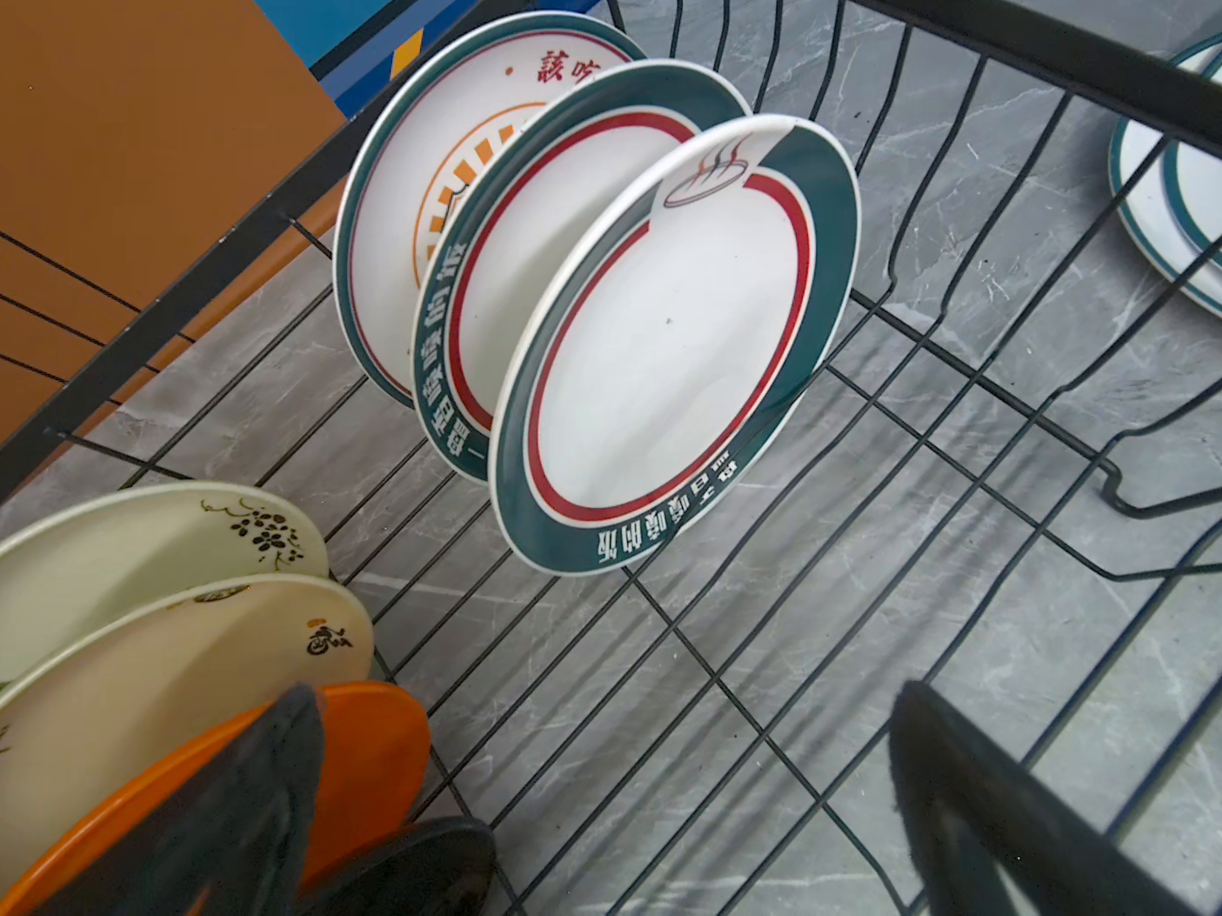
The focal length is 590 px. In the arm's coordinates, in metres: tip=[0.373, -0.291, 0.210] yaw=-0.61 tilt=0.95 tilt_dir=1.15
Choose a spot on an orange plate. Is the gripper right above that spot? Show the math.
Orange plate: pixel (370, 714)
Where the gripper would land: (712, 706)
Offset right in the image: about -0.126 m
Offset up in the image: about -0.001 m
Image right, in the arm's axes = (cos(yaw), sin(yaw)) = (cos(-0.61), sin(-0.61)) = (0.820, -0.573)
Image up, in the arm's axes = (-sin(yaw), cos(yaw)) = (0.573, 0.820)
Move = offset right * image right + offset up * image up = -0.126 * (0.820, -0.573) + (-0.001) * (0.573, 0.820) = (-0.104, 0.071) m
New position = tip + move = (0.373, -0.291) + (-0.104, 0.071) = (0.269, -0.220) m
Length of the move = sqrt((-0.104)^2 + 0.071^2) = 0.126 m
Lined up (within 0.02 m)? 0.126 >= 0.02, so no
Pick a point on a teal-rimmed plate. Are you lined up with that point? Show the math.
Teal-rimmed plate: pixel (677, 337)
Where the gripper would land: (712, 706)
Offset right in the image: about 0.007 m, ignoring height (the point only appears left of the landing spot because of the viewpoint)
Offset up in the image: about 0.118 m
Image right, in the arm's axes = (cos(yaw), sin(yaw)) = (cos(-0.61), sin(-0.61)) = (0.820, -0.573)
Image up, in the arm's axes = (-sin(yaw), cos(yaw)) = (0.573, 0.820)
Move = offset right * image right + offset up * image up = 0.007 * (0.820, -0.573) + 0.118 * (0.573, 0.820) = (0.073, 0.093) m
New position = tip + move = (0.373, -0.291) + (0.073, 0.093) = (0.446, -0.198) m
Length of the move = sqrt(0.073^2 + 0.093^2) = 0.118 m
Lined up (within 0.02 m)? 0.118 >= 0.02, so no
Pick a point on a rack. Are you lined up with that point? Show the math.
Rack: pixel (677, 700)
Where the gripper would land: (712, 706)
Offset right in the image: about -0.016 m
Offset up in the image: about 0.002 m
Image right, in the arm's axes = (cos(yaw), sin(yaw)) = (cos(-0.61), sin(-0.61)) = (0.820, -0.573)
Image up, in the arm's axes = (-sin(yaw), cos(yaw)) = (0.573, 0.820)
Move = offset right * image right + offset up * image up = -0.016 * (0.820, -0.573) + 0.002 * (0.573, 0.820) = (-0.012, 0.011) m
New position = tip + move = (0.373, -0.291) + (-0.012, 0.011) = (0.361, -0.280) m
Length of the move = sqrt((-0.012)^2 + 0.011^2) = 0.016 m
Lined up (within 0.02 m)? 0.016 < 0.02, so yes
